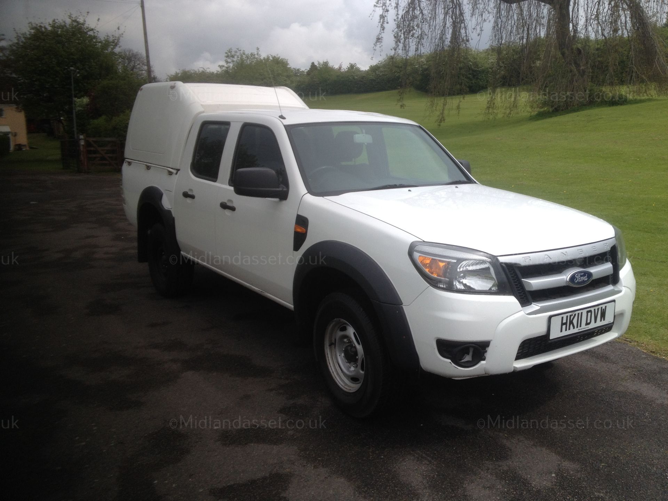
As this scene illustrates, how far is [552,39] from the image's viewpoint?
40.1ft

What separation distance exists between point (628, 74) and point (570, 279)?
13922mm

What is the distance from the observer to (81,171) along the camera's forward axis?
24.8m

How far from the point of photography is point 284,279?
4.23 m

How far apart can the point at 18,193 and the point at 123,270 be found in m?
3.60

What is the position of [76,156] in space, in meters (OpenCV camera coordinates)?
(-11.02, -4.02, 24.97)

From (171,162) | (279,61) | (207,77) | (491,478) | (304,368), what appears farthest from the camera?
(279,61)

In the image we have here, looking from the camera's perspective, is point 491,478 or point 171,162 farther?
point 171,162

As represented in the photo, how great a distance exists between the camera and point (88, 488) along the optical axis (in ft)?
9.81

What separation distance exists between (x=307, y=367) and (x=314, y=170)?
1.53m

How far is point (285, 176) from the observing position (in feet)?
13.9

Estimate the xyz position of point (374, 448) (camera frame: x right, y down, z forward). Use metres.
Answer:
(0.23, 1.14, 3.36)

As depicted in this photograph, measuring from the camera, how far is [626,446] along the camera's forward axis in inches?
132

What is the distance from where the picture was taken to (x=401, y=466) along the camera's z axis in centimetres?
317

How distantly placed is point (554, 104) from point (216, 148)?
22233 mm

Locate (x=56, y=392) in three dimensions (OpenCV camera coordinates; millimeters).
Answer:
(-1963, 1003, 4125)

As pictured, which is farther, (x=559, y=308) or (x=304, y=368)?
(x=304, y=368)

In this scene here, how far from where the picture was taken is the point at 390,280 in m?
3.23

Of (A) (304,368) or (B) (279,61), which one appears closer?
(A) (304,368)

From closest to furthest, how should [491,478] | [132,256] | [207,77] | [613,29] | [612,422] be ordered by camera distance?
1. [491,478]
2. [612,422]
3. [132,256]
4. [613,29]
5. [207,77]

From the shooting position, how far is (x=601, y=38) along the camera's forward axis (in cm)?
1252

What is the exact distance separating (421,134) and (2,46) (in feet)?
11.1

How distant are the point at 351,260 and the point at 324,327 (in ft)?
1.98
